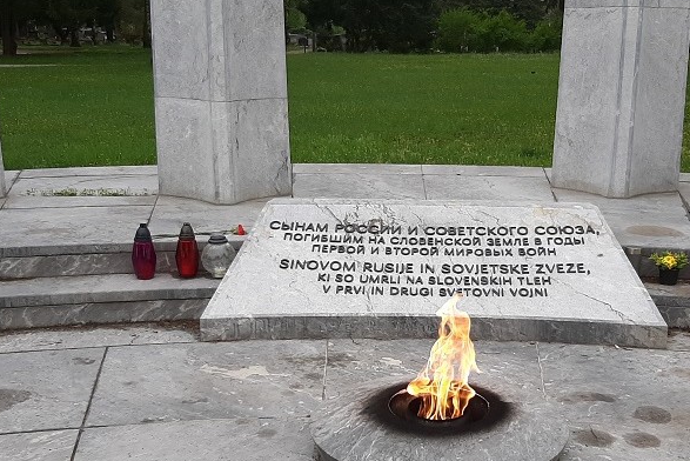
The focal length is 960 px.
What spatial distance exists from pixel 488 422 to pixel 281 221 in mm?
3470

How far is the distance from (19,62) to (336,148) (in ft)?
94.5

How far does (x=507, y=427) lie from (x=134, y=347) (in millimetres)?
3243

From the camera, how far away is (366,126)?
18.3 metres

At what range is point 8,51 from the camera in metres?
45.0

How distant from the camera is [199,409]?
6.07 m

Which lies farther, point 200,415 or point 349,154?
point 349,154

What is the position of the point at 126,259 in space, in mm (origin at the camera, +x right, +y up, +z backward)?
(-1883, -254, -8395)

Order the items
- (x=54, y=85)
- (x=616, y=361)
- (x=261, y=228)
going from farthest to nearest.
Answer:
(x=54, y=85) > (x=261, y=228) > (x=616, y=361)

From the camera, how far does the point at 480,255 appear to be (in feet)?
25.5

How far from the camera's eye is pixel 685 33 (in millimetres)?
10059

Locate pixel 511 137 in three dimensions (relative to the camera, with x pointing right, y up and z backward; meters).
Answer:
(2.88, 1.61, -16.57)

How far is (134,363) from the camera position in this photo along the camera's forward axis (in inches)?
271

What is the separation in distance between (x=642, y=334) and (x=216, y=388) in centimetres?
318

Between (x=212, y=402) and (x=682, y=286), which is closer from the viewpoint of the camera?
(x=212, y=402)

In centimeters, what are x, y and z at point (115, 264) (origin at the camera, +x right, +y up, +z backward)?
(-197, -29, -839)

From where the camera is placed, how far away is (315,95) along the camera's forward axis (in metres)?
25.2

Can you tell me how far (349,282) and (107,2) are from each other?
119 feet

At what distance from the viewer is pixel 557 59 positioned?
4445 cm

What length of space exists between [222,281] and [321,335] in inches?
36.0

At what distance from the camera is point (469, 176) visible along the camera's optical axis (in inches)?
446

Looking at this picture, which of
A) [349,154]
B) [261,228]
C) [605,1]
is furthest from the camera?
[349,154]

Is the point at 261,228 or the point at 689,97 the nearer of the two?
the point at 261,228
